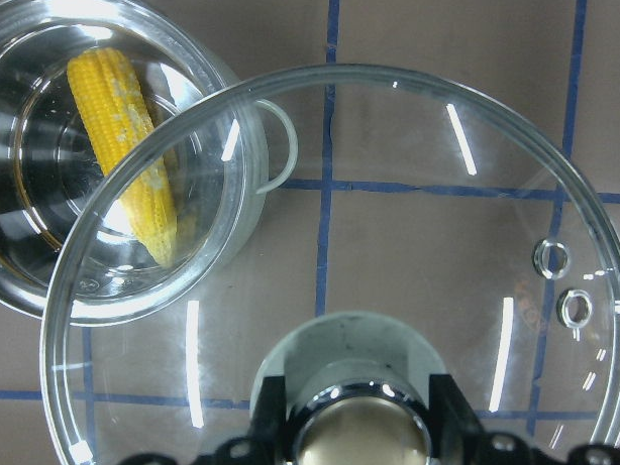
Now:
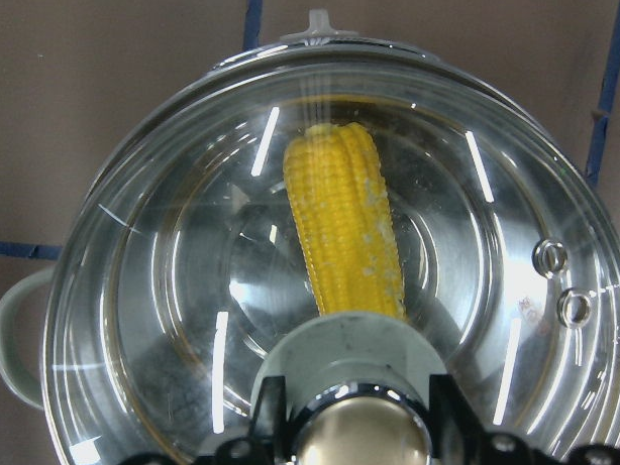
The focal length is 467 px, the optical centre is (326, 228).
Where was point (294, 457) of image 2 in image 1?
moved
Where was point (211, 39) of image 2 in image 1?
hidden
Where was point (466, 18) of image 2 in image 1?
out of view
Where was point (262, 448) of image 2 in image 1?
on the gripper
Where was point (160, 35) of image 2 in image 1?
hidden
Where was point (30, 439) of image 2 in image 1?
out of view
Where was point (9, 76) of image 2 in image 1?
out of view
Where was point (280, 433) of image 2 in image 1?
on the gripper
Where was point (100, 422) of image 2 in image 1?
out of view
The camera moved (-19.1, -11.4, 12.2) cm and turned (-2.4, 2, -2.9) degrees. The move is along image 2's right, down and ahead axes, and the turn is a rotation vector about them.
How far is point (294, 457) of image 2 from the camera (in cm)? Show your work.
In image 1: it moved, so can't triangulate
Estimated depth ≈ 13.5 cm
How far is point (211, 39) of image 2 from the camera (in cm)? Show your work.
In image 1: hidden, so can't triangulate
Estimated depth ≈ 29.9 cm
